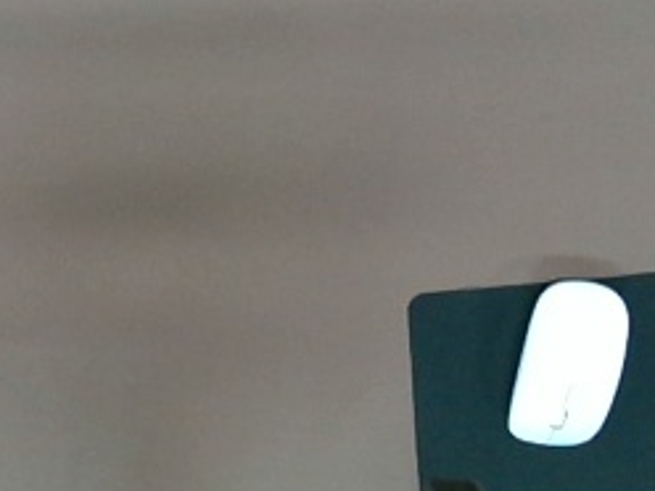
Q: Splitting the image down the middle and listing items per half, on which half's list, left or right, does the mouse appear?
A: right
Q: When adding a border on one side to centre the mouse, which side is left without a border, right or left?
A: left
